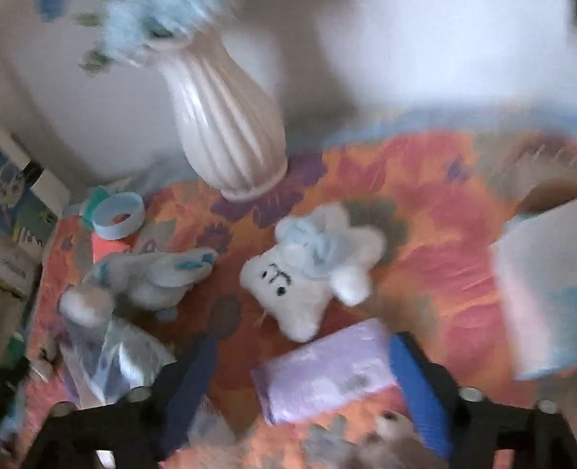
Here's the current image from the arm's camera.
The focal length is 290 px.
(1) How far does the camera sit from the lilac wipes pack located at <324, 378>?
a. 14.7 cm
b. 27.1 cm
Solution: a. 14.7 cm
(2) Quick one: the white vase located at <226, 127> or the brownish plush located at <384, 439>, which is farther out from the camera?
a. the brownish plush
b. the white vase
Solution: b. the white vase
(3) Depth check: which is nearer the camera, the spot at pixel <443, 165> or the spot at pixel <334, 331>?
a. the spot at pixel <334, 331>
b. the spot at pixel <443, 165>
Solution: a. the spot at pixel <334, 331>
(4) Distance from camera to the white plush located at <306, 277>: does it exceed 7 cm?
a. Yes
b. No
Solution: a. Yes
(5) Give the 3D distance separating the brownish plush located at <384, 439> and the lilac wipes pack located at <324, 378>.
a. 4.9 cm
b. 10.0 cm
Solution: a. 4.9 cm
(6) Which object lies further away from the lens, the spot at pixel <217, 123> or the spot at pixel <221, 226>?
a. the spot at pixel <221, 226>
b. the spot at pixel <217, 123>
Solution: a. the spot at pixel <221, 226>
(7) For the spot at pixel <460, 208> and the spot at pixel <193, 289>, whose distance to the camera is larger?
a. the spot at pixel <193, 289>
b. the spot at pixel <460, 208>
Solution: a. the spot at pixel <193, 289>
